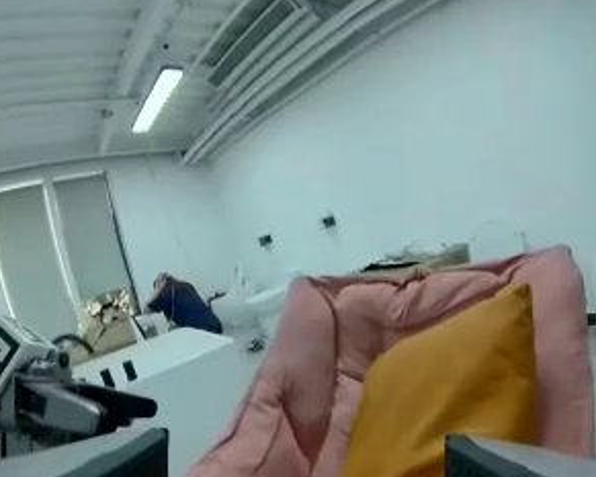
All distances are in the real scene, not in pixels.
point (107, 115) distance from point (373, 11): 2.57 meters
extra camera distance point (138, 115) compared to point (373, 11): 0.86 meters
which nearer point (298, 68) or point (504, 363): point (504, 363)
